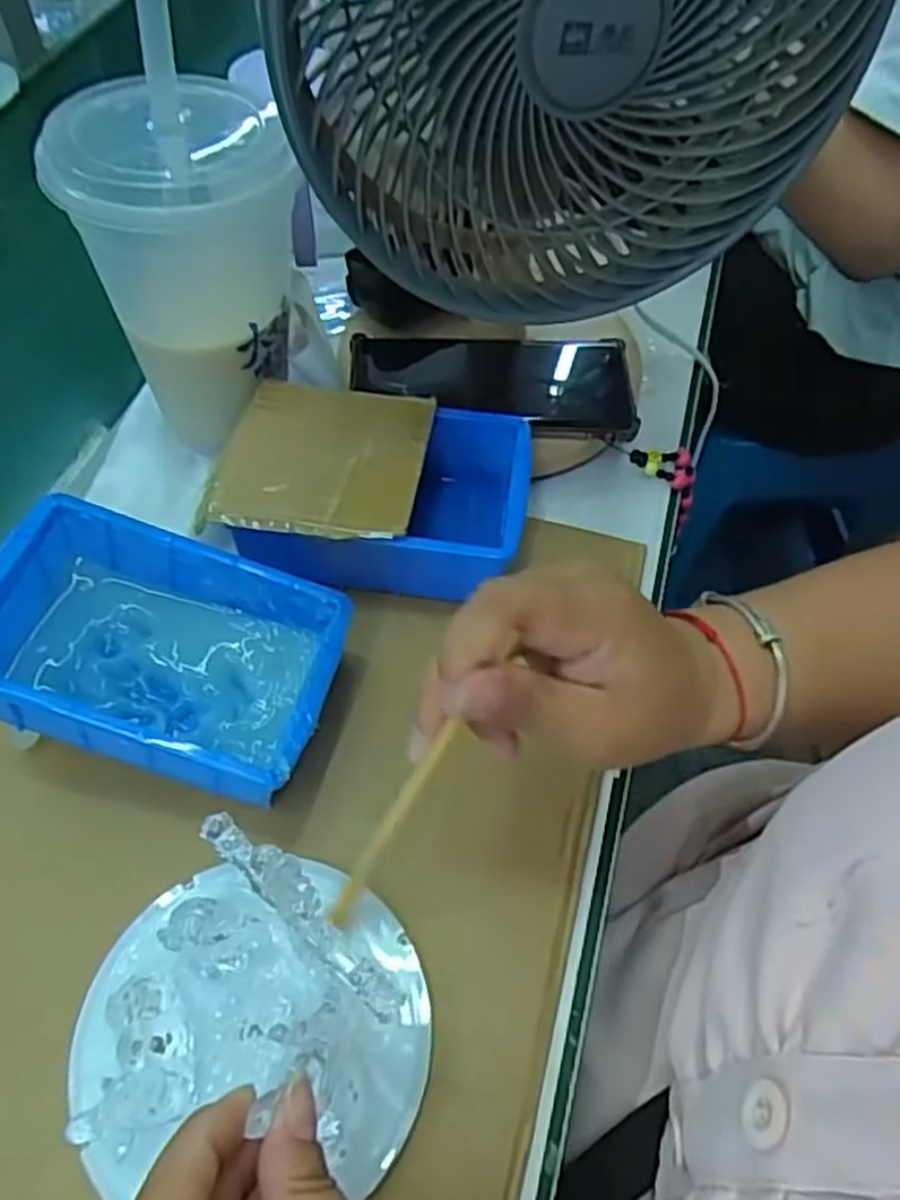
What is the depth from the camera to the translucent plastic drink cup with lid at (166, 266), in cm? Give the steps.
Edge pixels: (53, 109), (229, 435)
Actual size across the view ≈ 19.3 cm
Size in pixels = √((229 - 53)² + (435 - 109)²) = 370 px
Focal length ≈ 820 px
Distance from the camera = focal length × actual size / size in pixels = 820 × 19.3 / 370 = 42.8 cm
